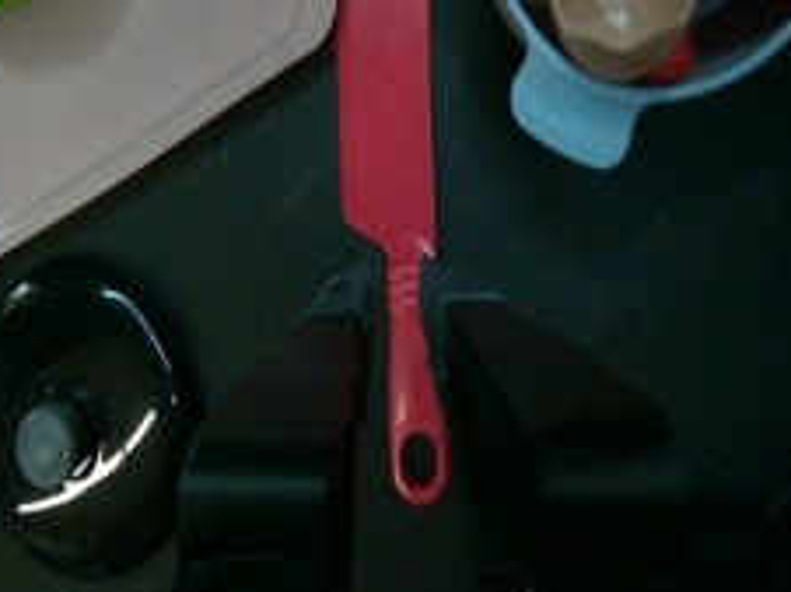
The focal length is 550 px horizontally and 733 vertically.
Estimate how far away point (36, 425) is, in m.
0.23
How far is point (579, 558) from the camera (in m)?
0.07
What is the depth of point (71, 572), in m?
0.25
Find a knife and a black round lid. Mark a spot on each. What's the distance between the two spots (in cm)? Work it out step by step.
Knife: at (383, 8), depth: about 23.8 cm
Black round lid: at (78, 408), depth: about 23.6 cm
Difference in the image plane: about 18.5 cm
Depth difference = 23.8 - 23.6 = 0.2 cm
Distance = sqrt(difference in the image plane^2 + depth difference^2) = sqrt(18.5^2 + 0.2^2) = 18.5 cm
